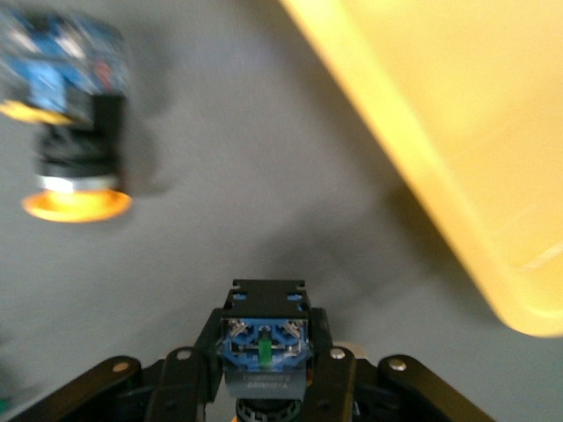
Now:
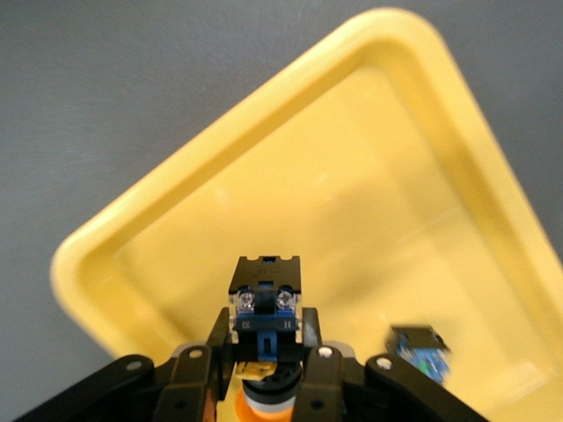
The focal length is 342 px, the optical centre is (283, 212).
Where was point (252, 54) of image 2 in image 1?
out of view
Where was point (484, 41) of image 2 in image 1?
out of view
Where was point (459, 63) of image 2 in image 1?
out of view
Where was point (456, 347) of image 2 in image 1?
out of view
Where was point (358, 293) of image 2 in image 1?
out of view
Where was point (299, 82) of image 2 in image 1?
out of view
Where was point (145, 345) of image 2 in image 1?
out of view
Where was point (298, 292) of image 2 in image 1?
moved
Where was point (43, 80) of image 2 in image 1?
out of view
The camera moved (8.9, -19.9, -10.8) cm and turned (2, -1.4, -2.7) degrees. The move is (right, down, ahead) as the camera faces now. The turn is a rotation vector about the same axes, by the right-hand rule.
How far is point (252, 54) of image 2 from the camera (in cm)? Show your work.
Same point in image 1: out of view, so can't triangulate
Depth by eye ≈ 20.1 cm
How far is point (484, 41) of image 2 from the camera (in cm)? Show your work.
Same point in image 1: out of view, so can't triangulate
Depth by eye ≈ 20.3 cm
